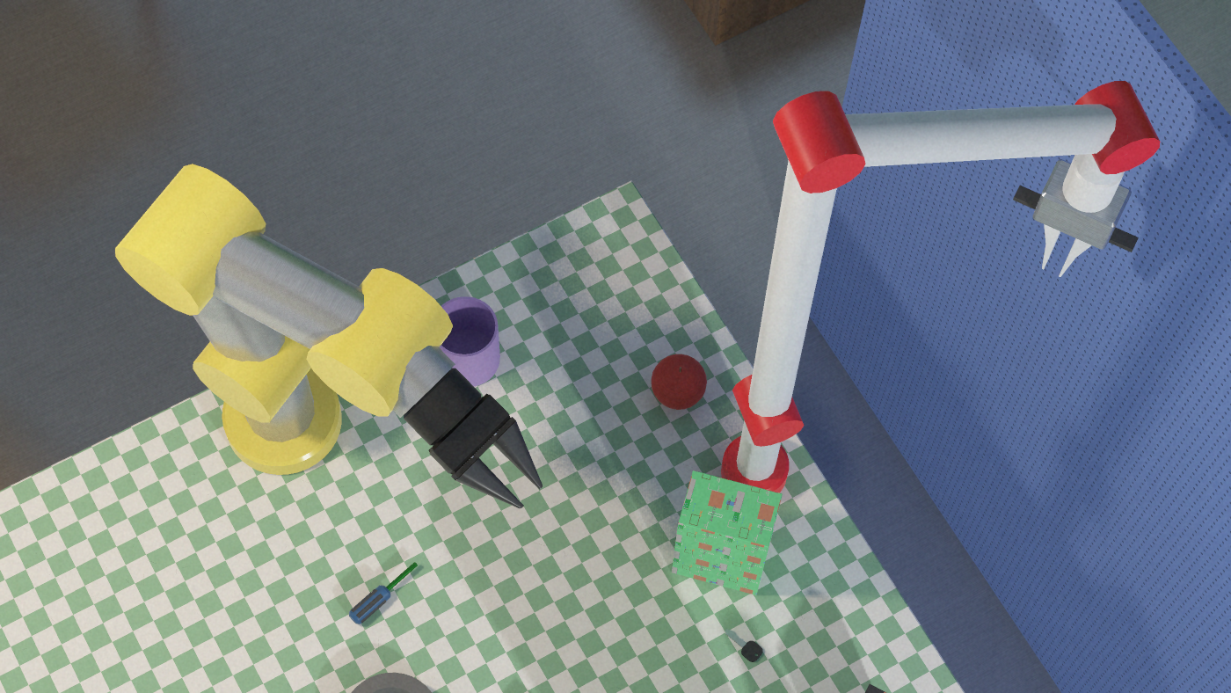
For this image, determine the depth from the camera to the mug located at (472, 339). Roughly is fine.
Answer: ~8 ft
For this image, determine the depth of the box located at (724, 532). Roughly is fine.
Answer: ~8 ft
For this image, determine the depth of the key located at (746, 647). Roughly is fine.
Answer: ~8 ft
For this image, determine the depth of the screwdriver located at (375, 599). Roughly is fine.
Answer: ~8 ft
